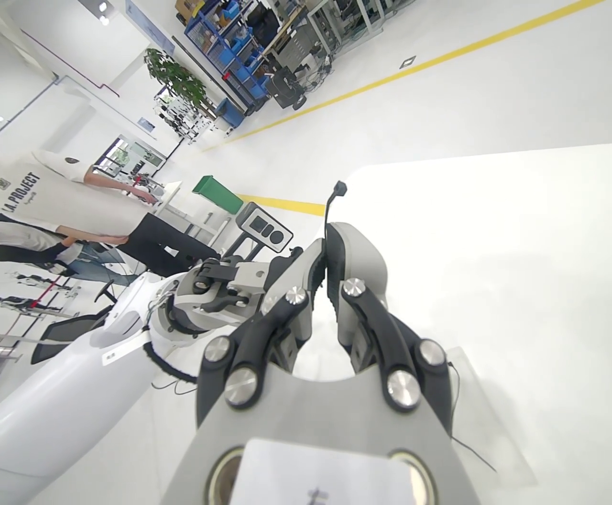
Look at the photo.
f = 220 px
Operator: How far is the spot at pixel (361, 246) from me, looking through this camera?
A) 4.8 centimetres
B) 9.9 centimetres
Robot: B
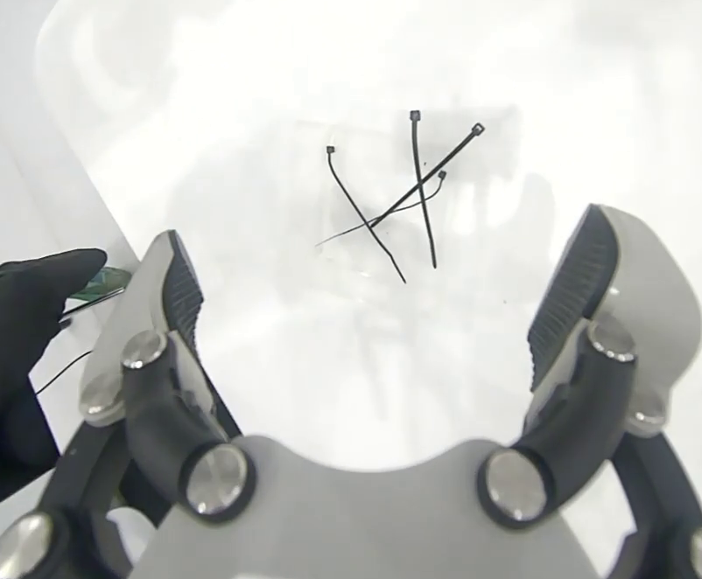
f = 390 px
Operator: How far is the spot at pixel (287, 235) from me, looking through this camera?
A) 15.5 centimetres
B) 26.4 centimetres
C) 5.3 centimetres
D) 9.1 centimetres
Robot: B
